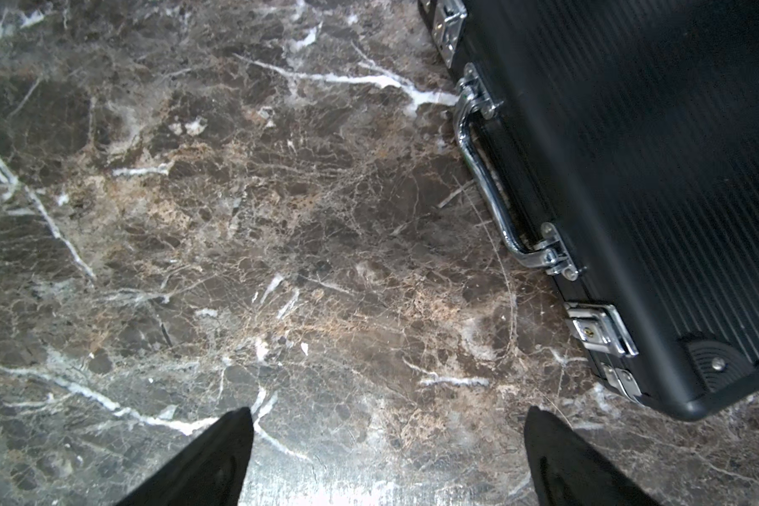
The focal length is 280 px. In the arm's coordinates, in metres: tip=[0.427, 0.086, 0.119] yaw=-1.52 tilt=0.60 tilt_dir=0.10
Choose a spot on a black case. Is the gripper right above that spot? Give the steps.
Black case: at (641, 153)
Where the gripper would land: (391, 357)
Gap right in the picture ~ 0.129 m
Gap up in the picture ~ 0.109 m
Picture right, in the arm's axes = (cos(yaw), sin(yaw)) = (cos(-1.52), sin(-1.52)) = (0.051, -0.999)
Picture up, in the arm's axes = (-sin(yaw), cos(yaw)) = (0.999, 0.051)
Move = gap right * picture right + gap up * picture up = 0.129 * (0.051, -0.999) + 0.109 * (0.999, 0.051) = (0.115, -0.123) m
Target = tip + move = (0.427, 0.086) + (0.115, -0.123) = (0.542, -0.037) m
Length of the move = sqrt(0.115**2 + (-0.123)**2) = 0.168 m
Lined up (within 0.02 m)? 0.168 >= 0.02, so no
